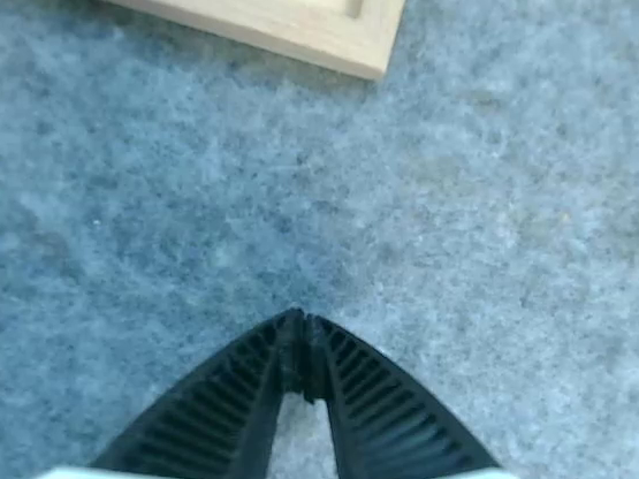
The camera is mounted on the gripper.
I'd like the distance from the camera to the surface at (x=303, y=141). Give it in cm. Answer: The camera is 12.7 cm from the surface at (x=303, y=141).
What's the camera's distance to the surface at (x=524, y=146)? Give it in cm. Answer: About 13.0 cm from the camera.
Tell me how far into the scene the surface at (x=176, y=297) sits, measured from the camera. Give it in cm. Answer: Its depth is about 12.5 cm.
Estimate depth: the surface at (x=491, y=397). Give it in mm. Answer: The surface at (x=491, y=397) sits about 131 mm away.
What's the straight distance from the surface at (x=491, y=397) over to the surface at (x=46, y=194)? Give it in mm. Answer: I get 118 mm.
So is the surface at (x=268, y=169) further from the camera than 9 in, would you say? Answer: nope
